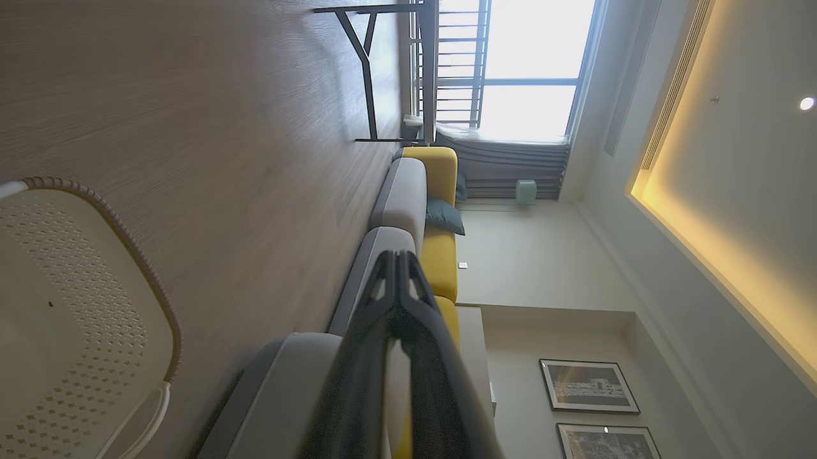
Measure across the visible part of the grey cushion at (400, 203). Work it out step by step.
True size: about 35.6 cm
Opposite edges: (377, 200), (425, 208)
Apparent size = sqrt((425 - 377)^2 + (208 - 200)^2) = 49 px
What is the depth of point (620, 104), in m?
2.81
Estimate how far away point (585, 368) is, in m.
2.10
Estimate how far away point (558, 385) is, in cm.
202.2
